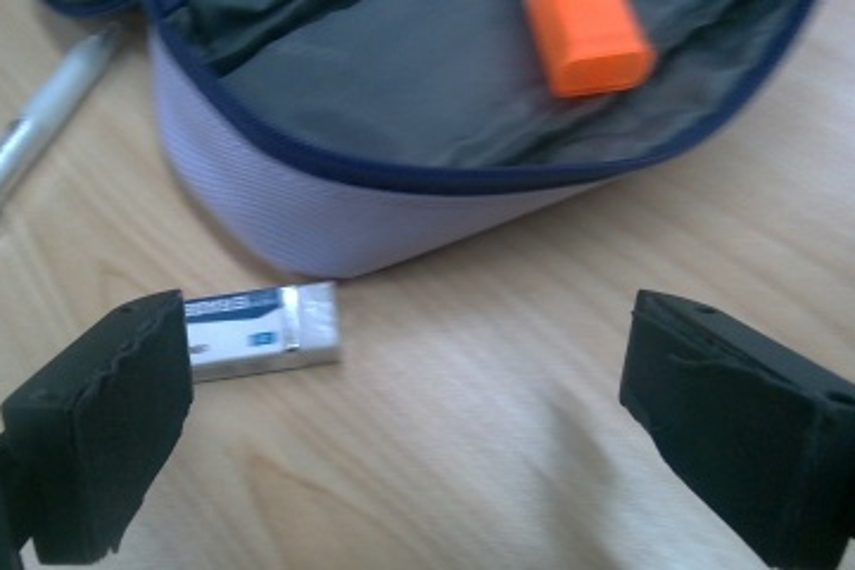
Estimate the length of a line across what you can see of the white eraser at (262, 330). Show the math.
Real span ≈ 2.0 cm
Endpoints: (257, 290), (269, 372)
Span in the image = √((269 − 257)² + (372 − 290)²) = 83 px
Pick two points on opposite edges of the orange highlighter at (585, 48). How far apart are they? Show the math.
Real span ≈ 2.9 cm
Endpoints: (540, 48), (651, 48)
Span in the image = 651 − 540 = 111 px
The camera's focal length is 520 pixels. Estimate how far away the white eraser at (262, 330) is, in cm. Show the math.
Distance = focal length × real span ÷ span in the image = 520 × 2.0 ÷ 83 = 12.5 cm
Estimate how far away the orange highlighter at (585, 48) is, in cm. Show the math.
Distance = focal length × real span ÷ span in the image = 520 × 2.9 ÷ 111 = 13.6 cm
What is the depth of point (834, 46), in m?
0.16
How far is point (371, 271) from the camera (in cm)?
13.8
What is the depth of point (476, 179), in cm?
10.4
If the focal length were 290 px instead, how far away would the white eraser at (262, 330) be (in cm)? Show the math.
Distance = focal length × real span ÷ span in the image = 290 × 2.0 ÷ 83 = 7.0 cm
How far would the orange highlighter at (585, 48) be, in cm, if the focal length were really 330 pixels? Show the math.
Distance = focal length × real span ÷ span in the image = 330 × 2.9 ÷ 111 = 8.6 cm
